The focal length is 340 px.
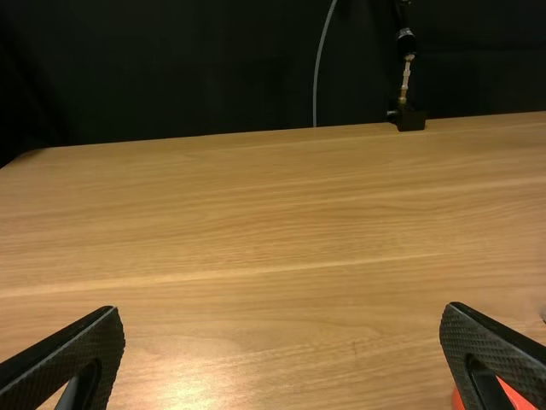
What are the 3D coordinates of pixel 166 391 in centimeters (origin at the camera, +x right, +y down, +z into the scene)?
(-7.3, 12.5, 22.0)

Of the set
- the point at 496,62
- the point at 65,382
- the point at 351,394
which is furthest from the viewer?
the point at 496,62

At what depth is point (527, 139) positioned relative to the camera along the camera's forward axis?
52.4cm

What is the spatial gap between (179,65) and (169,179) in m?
0.273

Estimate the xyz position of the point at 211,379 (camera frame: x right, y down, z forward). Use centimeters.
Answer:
(-4.4, 12.0, 22.5)

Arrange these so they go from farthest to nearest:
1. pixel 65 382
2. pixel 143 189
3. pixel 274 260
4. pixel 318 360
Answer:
pixel 143 189 → pixel 274 260 → pixel 318 360 → pixel 65 382

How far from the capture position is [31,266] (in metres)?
0.329

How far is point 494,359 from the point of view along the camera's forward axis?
62mm

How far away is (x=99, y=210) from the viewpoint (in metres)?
0.406

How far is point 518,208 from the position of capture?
1.222 feet

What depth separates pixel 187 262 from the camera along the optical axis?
1.061 ft

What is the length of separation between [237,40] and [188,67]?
0.105 meters

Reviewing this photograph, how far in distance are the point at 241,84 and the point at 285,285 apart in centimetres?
46.9

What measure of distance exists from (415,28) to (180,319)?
2.112 feet

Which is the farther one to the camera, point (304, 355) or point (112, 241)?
point (112, 241)

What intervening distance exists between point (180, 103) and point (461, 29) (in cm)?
55.7

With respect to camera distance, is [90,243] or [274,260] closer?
[274,260]

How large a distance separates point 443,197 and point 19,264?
46.8cm

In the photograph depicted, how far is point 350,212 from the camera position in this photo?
15.03 inches

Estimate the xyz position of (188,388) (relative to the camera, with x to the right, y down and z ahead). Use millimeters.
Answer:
(-58, 123, 221)

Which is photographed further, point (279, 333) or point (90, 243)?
point (90, 243)

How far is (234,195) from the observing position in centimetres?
42.3

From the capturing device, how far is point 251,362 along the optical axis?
235 millimetres
